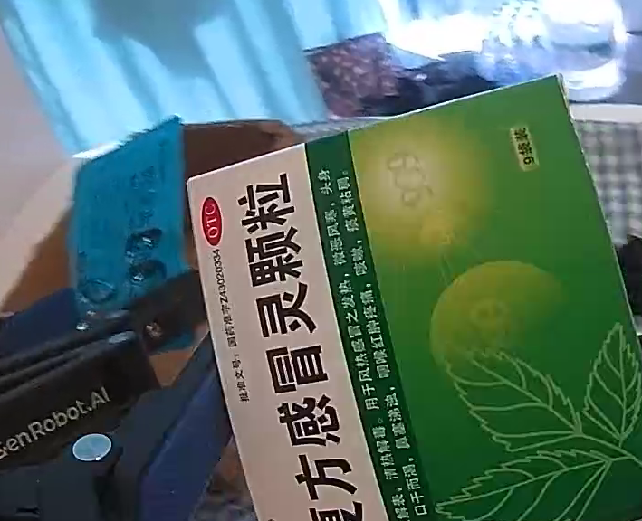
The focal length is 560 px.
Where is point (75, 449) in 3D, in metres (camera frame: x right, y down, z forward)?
(-0.041, 0.031, 0.082)

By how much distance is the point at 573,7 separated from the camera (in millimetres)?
1338

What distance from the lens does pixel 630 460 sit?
79mm

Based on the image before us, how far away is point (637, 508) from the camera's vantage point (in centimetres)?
7.7

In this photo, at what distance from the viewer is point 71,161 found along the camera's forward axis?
2.981 ft

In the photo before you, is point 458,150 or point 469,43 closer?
point 458,150

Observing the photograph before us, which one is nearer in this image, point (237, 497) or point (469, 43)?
point (237, 497)

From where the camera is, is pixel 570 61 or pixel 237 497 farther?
pixel 570 61

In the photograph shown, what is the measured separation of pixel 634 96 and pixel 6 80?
1.654 metres

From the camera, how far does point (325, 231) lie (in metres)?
0.100

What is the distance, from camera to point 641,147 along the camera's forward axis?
0.456m

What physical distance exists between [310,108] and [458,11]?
0.943 m

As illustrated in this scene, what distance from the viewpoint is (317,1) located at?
1.776 metres

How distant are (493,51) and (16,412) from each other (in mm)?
1729

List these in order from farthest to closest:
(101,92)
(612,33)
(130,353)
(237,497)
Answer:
(612,33)
(101,92)
(237,497)
(130,353)

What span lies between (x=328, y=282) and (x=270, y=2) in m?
1.502

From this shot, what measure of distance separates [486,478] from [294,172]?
64 millimetres

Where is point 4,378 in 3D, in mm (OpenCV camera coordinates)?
(-83, 32, 126)

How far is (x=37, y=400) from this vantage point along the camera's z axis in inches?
4.86

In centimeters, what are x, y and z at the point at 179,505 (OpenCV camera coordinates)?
(-2.5, 4.0, 8.4)

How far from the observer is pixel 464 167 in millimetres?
93

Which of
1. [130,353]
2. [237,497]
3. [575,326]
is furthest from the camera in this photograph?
[237,497]
